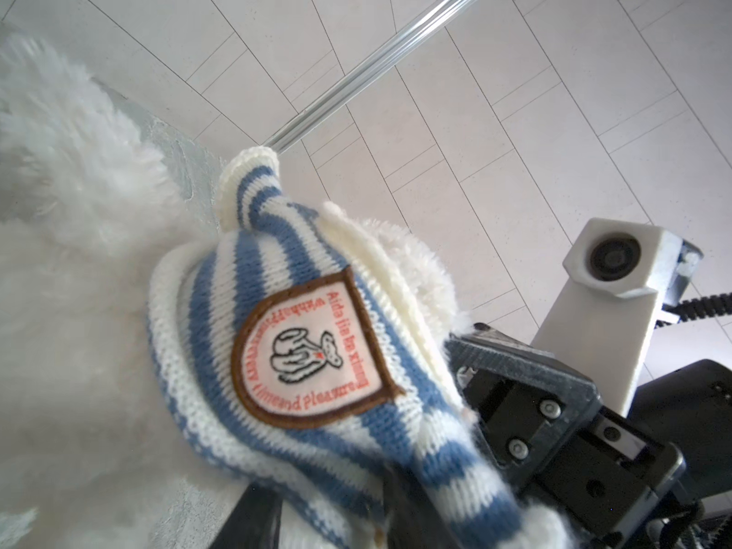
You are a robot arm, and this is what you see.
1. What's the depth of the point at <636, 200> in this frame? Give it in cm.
64.5
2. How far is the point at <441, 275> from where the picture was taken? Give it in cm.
11.9
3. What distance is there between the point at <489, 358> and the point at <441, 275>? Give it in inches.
1.5
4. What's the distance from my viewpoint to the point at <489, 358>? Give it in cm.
12.8
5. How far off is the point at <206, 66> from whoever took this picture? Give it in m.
0.539
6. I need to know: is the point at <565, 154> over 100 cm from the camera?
no
